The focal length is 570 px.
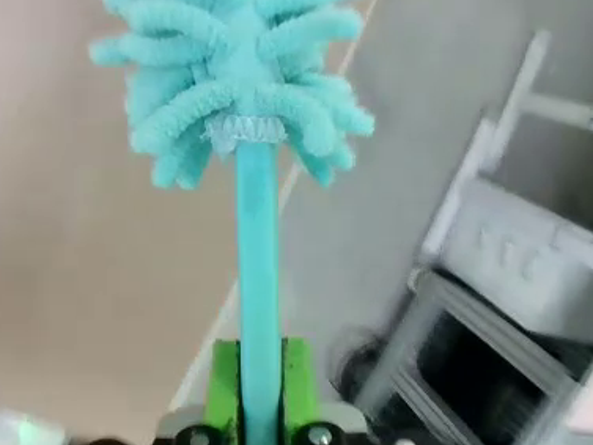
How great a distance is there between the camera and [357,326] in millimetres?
1603

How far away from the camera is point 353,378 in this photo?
163.5 centimetres

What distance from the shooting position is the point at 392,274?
1580mm

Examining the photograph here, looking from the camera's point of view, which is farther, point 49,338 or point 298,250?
point 298,250

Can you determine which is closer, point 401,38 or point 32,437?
point 32,437

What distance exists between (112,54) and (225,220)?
1.146ft

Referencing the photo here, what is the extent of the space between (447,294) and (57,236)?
4.037 feet

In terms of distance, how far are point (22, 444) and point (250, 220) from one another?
0.645 metres

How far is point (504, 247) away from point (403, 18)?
64.0cm

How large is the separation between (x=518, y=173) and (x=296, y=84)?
5.442 feet

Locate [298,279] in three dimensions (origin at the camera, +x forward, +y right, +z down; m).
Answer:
(1.480, 0.005, 0.148)

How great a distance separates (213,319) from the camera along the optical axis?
502 millimetres

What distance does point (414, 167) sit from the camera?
4.863 ft

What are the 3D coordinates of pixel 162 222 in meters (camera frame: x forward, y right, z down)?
(0.455, -0.109, 0.000)

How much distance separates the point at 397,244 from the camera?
1.549m

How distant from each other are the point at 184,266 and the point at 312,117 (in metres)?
0.372

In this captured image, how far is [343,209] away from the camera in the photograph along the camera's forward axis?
1.450 m

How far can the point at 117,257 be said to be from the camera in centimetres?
45.1

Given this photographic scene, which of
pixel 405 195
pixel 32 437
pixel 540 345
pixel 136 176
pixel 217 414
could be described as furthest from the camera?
pixel 405 195

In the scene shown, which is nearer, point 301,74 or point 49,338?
point 301,74

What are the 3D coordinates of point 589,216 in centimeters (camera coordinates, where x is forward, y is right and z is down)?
(181.4, 103.0, -1.6)

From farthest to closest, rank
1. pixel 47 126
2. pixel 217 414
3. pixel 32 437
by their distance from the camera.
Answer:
pixel 32 437 > pixel 47 126 > pixel 217 414

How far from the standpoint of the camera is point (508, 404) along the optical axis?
1.280 metres
